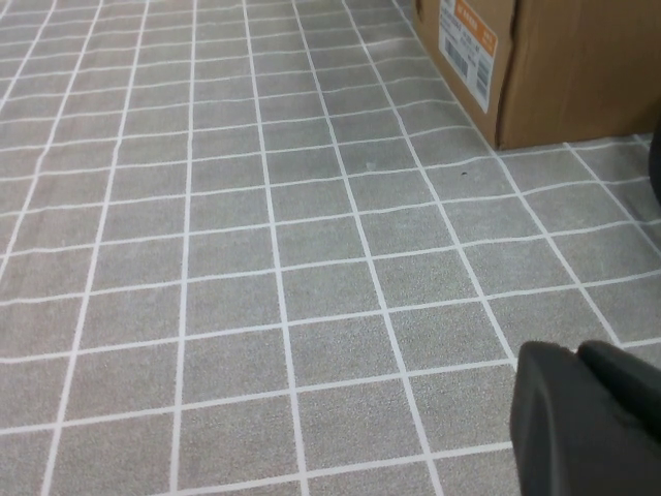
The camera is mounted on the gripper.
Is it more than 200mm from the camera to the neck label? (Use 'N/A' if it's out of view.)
N/A

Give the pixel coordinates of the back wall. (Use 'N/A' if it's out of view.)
N/A

